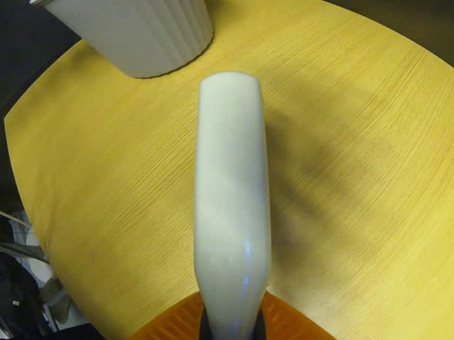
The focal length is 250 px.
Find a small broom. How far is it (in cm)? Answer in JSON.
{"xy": [232, 199], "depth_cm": 10.8}
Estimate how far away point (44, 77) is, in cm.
41.1
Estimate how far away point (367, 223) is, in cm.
23.9
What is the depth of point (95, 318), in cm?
28.1
